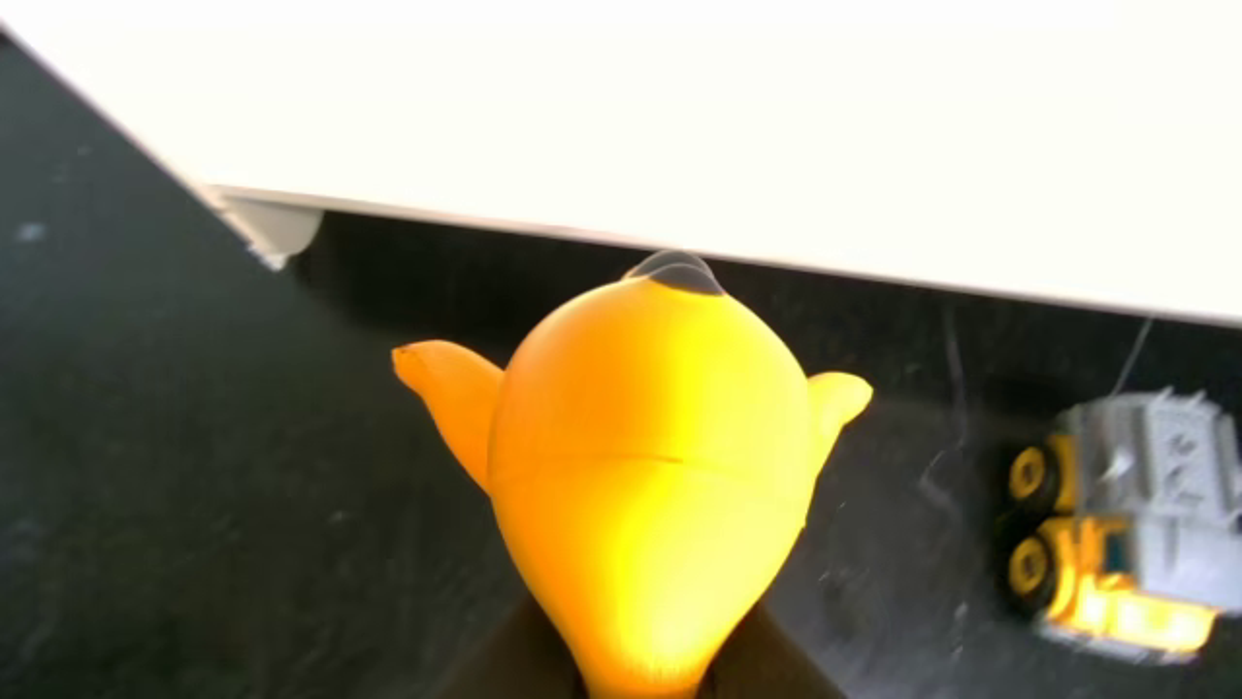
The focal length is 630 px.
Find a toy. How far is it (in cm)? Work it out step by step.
Location: (1122, 573)
Edge pixels: (1124, 395), (1124, 657)
Apparent size = 657 − 395 = 262 px
Real size ≈ 10.7 cm
Distance from the camera = focal length × real size ÷ apparent size = 630 × 10.7 ÷ 262 = 25.7 cm
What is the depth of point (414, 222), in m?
0.382
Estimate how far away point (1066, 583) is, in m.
0.257
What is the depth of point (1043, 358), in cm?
32.5
